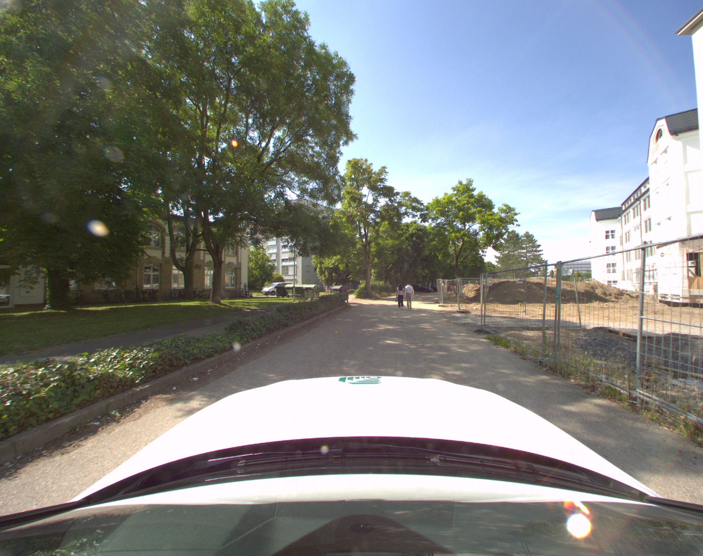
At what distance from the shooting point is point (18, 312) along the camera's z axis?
12.7 m

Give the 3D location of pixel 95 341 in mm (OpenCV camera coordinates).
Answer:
(-6444, 1575, 6496)

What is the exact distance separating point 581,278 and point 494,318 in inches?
1050

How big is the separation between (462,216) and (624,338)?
22.0 m

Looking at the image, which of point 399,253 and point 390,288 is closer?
point 399,253

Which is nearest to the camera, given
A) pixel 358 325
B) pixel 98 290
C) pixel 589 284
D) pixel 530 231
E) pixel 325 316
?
pixel 358 325

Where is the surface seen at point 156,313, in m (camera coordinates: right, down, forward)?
(-8.73, 1.59, 11.46)

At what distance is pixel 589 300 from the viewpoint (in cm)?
2121

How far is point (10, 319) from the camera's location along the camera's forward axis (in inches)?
406

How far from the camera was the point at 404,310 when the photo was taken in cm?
1593

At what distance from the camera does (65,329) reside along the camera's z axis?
7797mm

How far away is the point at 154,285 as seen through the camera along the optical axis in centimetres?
2375

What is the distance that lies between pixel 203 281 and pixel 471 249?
26.5 metres

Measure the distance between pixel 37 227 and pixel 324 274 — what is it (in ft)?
114

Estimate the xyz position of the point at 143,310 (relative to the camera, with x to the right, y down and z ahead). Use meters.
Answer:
(-10.32, 1.61, 12.73)

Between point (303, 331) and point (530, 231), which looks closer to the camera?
point (303, 331)

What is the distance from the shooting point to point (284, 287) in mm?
26474

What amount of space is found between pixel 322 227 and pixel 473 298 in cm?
1733

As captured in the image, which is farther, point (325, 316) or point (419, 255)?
point (419, 255)

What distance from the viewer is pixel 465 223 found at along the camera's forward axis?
79.8ft

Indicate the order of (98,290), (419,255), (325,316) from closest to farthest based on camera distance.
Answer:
(325,316), (98,290), (419,255)

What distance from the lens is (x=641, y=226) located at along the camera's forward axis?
4955 cm

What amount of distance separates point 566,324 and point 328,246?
10512mm
